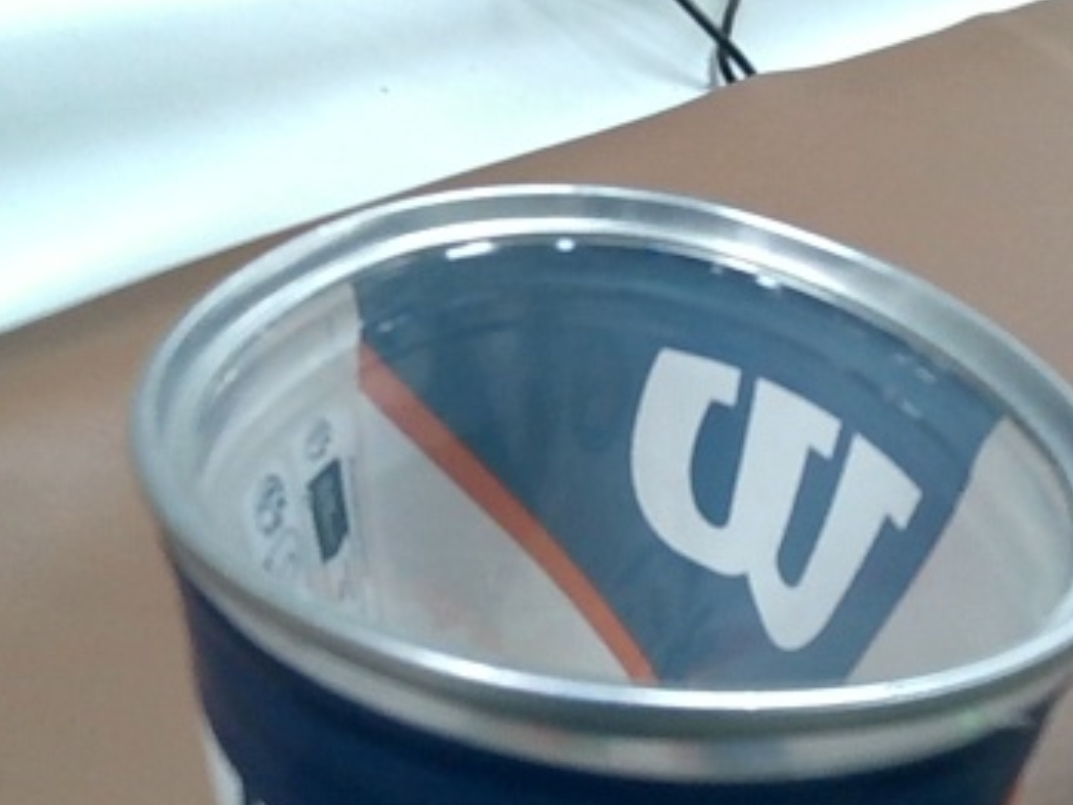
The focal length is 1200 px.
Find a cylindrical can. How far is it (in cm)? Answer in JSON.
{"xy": [650, 569], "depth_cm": 15.0}
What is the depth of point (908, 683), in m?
0.08
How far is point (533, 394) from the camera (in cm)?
14.0
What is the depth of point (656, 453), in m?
0.14
